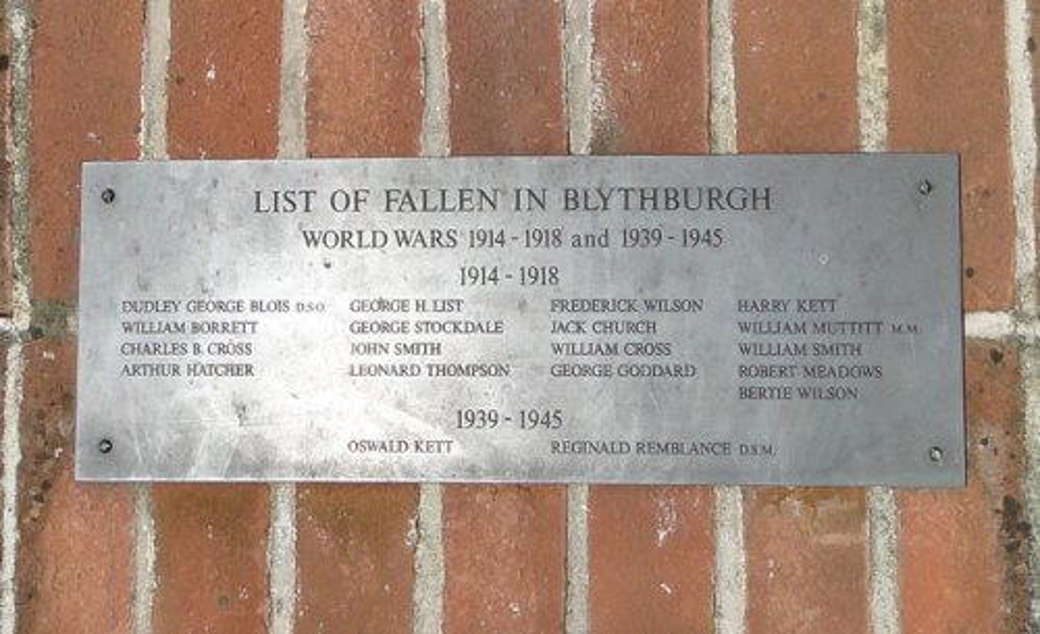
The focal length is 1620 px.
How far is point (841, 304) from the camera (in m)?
0.83
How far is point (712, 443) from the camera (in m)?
0.83
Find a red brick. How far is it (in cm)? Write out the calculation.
Location: (211, 558)
Edges: (211, 485), (211, 630)
Apparent size = 630 − 485 = 145 px
Real size ≈ 7.6 cm
Distance from the camera = focal length × real size ÷ apparent size = 1620 × 7.6 ÷ 145 = 84.9 cm
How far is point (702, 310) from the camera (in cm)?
83.0
